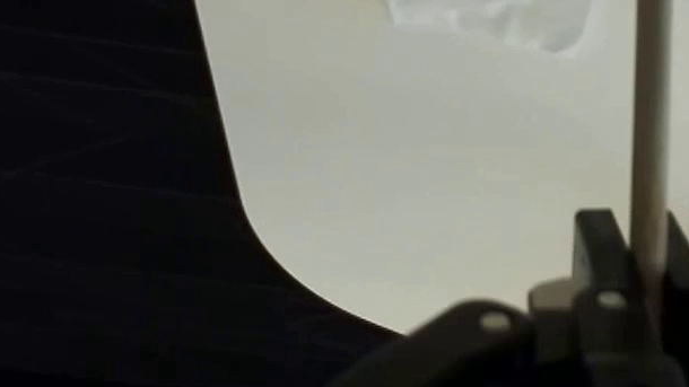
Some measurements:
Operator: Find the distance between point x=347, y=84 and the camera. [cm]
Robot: 44.7 cm.
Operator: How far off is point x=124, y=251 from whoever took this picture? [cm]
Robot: 201.6 cm.
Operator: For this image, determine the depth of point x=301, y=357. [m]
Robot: 2.267 m.
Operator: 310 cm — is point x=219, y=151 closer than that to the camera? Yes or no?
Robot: Yes.
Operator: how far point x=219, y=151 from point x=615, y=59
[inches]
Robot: 52.7 in.
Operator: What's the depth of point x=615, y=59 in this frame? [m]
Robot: 0.403 m.
